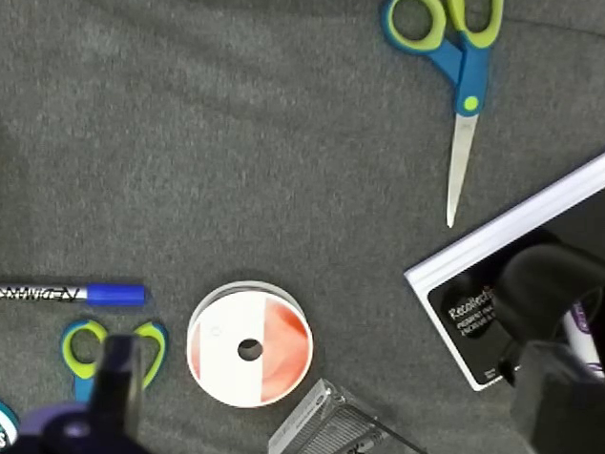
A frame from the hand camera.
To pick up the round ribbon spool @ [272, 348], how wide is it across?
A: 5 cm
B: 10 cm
B
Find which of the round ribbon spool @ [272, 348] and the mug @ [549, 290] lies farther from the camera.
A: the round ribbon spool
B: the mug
A
